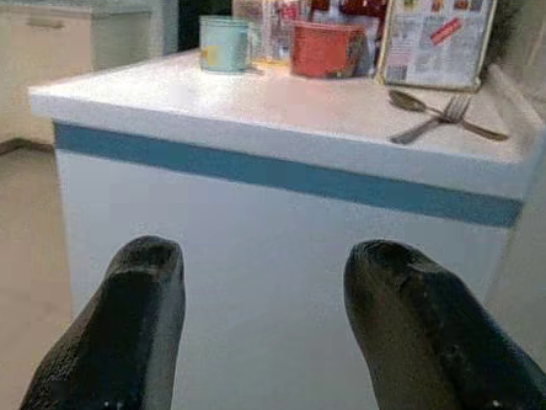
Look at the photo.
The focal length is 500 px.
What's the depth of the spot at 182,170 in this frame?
Close to 55.8 cm.
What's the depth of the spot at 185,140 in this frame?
Close to 52.9 cm.
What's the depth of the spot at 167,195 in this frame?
Close to 57.7 cm.
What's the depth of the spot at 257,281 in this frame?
Close to 58.2 cm.
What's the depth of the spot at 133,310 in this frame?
Close to 7.0 cm.
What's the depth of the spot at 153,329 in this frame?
Close to 6.8 cm.
